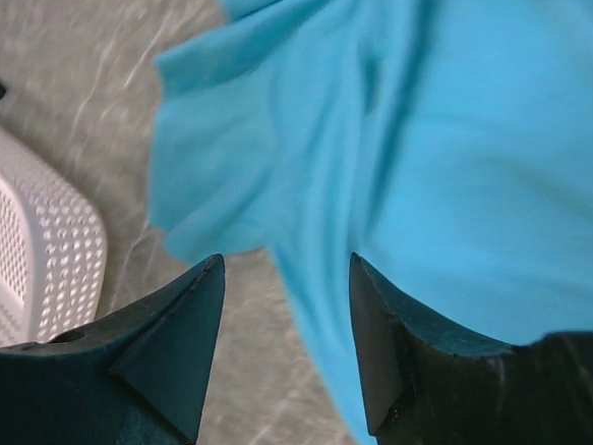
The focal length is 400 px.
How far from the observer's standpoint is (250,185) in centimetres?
29.7

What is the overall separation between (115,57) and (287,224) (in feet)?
0.81

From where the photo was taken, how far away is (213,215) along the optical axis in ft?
1.05

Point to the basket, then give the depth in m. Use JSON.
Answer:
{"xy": [26, 248], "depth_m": 0.326}

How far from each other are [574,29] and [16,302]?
1.824 feet

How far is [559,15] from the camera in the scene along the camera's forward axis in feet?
0.62

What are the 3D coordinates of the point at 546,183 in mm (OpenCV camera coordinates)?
(127, -20, 200)

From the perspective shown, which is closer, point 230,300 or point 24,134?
point 230,300

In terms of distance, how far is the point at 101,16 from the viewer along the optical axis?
1.254 feet

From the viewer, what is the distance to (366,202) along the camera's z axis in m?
0.25

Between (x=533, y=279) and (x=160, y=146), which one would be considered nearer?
(x=533, y=279)

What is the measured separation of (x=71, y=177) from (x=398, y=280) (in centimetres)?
36.2

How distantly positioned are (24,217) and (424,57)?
325 mm

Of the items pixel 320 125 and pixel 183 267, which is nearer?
pixel 320 125

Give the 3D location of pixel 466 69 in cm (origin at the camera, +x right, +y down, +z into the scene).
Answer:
(9.3, -8.3, 21.5)

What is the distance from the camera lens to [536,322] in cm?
20.9

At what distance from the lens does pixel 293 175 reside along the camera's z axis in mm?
276

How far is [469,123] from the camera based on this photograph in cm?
21.7
